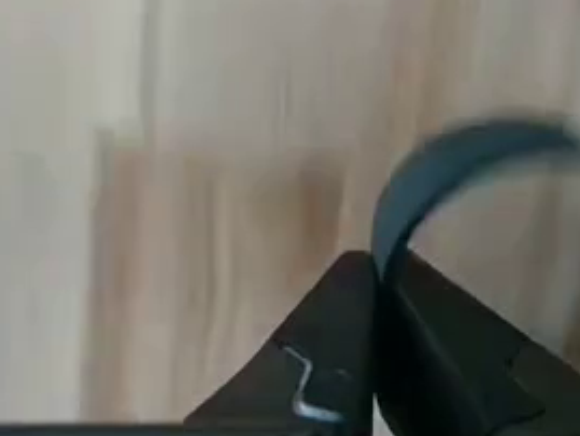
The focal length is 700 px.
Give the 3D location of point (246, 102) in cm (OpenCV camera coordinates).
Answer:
(-0.8, -2.1, 12.8)

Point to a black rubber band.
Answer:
[462,160]

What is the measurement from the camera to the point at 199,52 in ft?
0.42

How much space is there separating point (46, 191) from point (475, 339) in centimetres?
9.2

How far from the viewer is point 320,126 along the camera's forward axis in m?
0.13

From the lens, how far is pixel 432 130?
126 millimetres

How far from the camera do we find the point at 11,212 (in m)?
0.14

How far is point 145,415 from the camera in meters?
0.14

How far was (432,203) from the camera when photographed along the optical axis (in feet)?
0.42

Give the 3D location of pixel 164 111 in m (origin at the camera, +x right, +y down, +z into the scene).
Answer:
(-0.023, -0.020, 0.130)

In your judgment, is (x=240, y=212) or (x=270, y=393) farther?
(x=240, y=212)

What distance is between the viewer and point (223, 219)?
5.26 inches

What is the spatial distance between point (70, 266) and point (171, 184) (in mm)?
26

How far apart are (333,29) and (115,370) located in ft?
0.26

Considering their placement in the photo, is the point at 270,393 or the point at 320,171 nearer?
the point at 270,393

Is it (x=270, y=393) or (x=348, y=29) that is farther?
(x=348, y=29)

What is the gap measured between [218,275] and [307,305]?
0.175 ft

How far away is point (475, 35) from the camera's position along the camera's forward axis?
122mm
